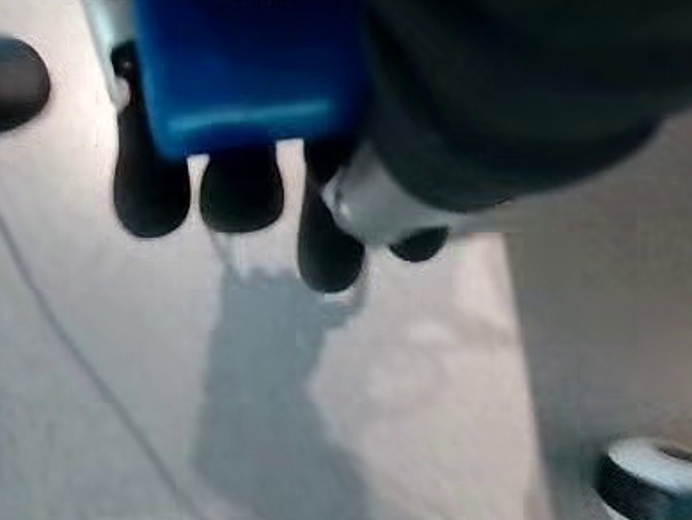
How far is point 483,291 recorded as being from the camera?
1.542 ft

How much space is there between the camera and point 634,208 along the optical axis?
51.8cm

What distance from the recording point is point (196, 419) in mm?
403

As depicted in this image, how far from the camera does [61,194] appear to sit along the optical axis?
0.406m

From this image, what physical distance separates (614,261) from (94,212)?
0.435m

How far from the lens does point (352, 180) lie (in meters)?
0.107

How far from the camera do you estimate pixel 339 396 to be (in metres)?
0.428

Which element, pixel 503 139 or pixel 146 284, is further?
pixel 146 284

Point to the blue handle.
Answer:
(242, 59)

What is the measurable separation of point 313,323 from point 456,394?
0.133 meters

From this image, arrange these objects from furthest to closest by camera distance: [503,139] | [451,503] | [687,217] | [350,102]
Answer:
[687,217]
[451,503]
[350,102]
[503,139]

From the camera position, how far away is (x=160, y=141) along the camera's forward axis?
0.097m

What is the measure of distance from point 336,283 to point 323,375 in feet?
0.969

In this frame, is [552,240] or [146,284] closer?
[146,284]

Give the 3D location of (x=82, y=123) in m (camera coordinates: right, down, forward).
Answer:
(-0.199, -0.103, 0.416)

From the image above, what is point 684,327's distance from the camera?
1.721ft

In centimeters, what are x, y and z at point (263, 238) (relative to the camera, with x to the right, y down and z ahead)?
(-6.5, -1.6, 43.2)

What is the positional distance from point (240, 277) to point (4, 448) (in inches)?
8.14
